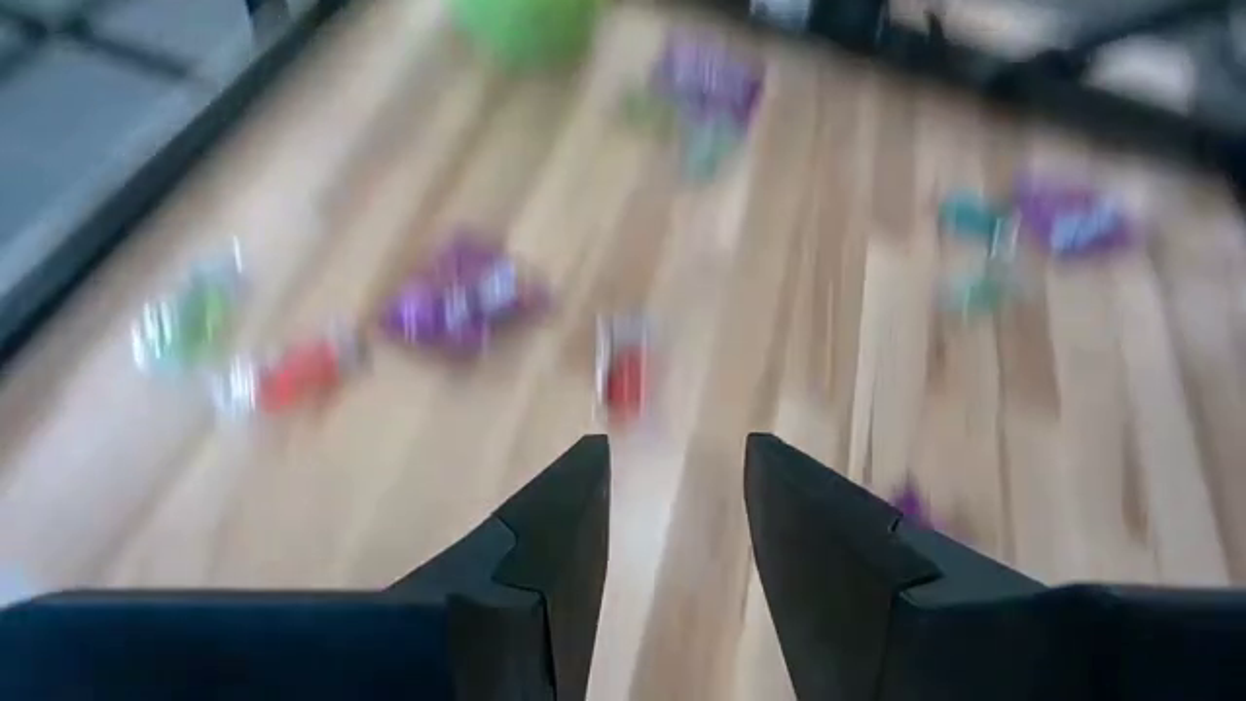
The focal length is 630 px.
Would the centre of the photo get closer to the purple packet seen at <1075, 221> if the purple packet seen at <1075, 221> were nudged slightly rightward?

no

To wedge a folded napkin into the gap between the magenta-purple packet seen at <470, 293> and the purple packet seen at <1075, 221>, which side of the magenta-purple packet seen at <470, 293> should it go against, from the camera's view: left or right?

right

